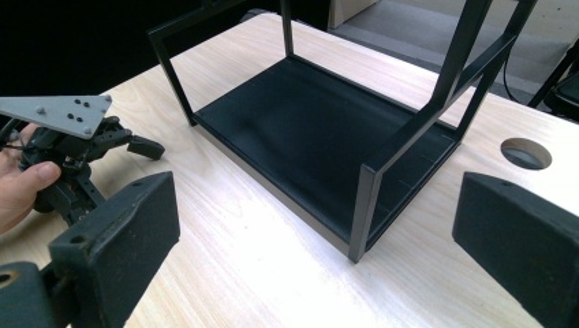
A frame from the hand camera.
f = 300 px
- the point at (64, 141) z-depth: 26.6 cm.
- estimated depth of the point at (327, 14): 166.7 cm.
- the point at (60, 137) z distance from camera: 26.5 cm.
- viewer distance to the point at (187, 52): 55.1 cm.
